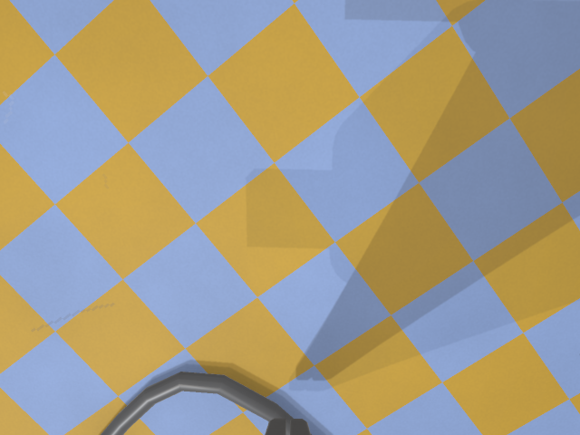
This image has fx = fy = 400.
Q: From this vantage point, how far off is the spot at (x=403, y=178)?
A: 10.6 centimeters
Q: Estimate how far from the lens the spot at (x=193, y=374) is.
A: 11.8 centimeters
Q: What's the difference between how far the spot at (x=441, y=384) is and how far the spot at (x=122, y=45) is from the camera?
A: 2.0 centimeters
Q: What's the range from the camera to the spot at (x=198, y=266)?
A: 11.3 centimeters
